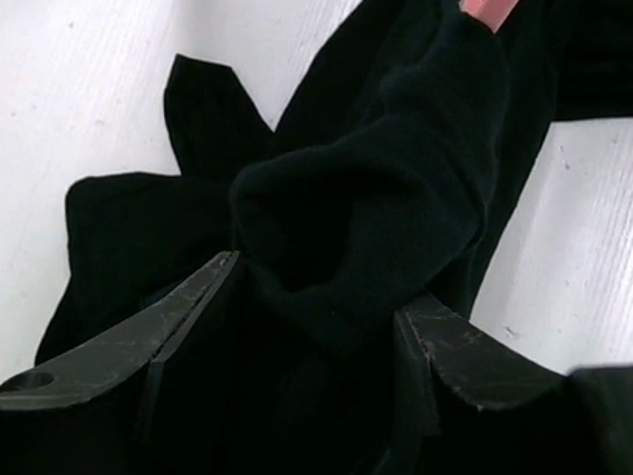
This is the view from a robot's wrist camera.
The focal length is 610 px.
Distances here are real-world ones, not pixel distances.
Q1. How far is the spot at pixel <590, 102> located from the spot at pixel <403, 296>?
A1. ~321mm

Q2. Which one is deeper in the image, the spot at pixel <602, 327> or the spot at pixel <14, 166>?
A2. the spot at pixel <14, 166>

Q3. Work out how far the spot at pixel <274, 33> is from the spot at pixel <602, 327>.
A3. ~286mm

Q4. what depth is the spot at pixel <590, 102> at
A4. ~376mm

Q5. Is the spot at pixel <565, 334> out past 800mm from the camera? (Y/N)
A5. N

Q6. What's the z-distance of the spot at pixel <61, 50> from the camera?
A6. ~433mm

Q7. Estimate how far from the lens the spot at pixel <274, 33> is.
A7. ~411mm

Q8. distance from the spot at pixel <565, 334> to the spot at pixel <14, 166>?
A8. ~388mm

